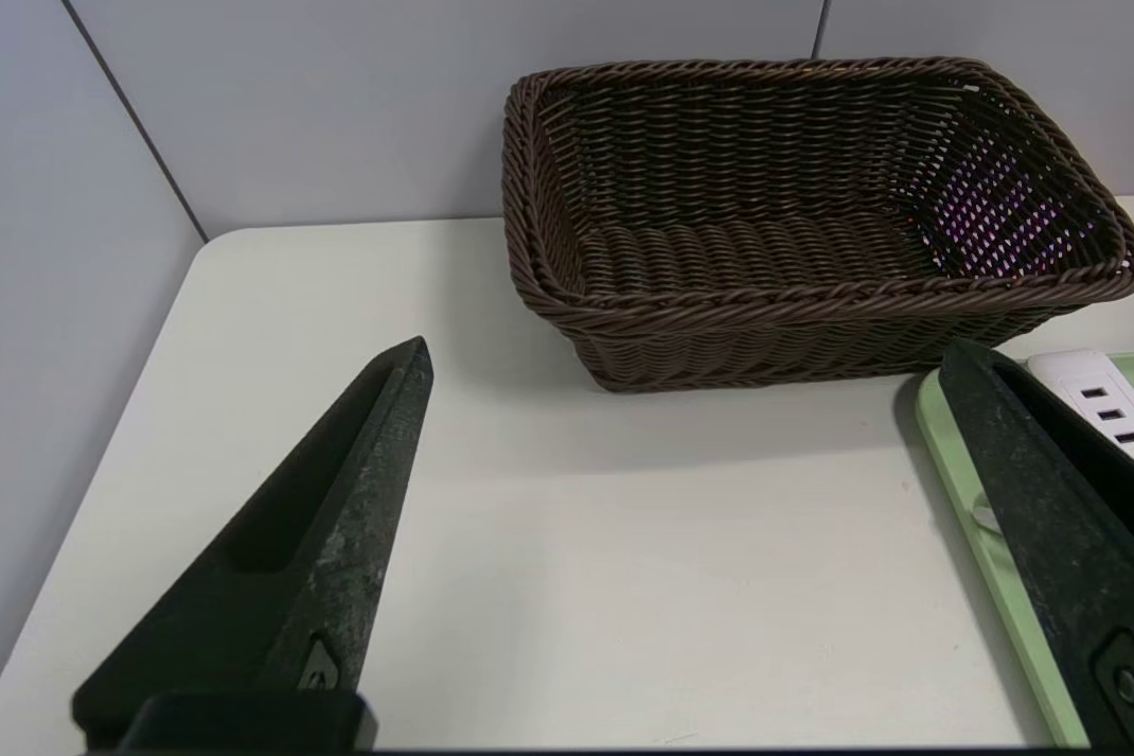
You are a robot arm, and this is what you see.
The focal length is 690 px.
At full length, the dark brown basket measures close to 29.8 cm.
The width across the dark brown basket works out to 19.4 cm.
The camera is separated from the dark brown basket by 46.5 cm.
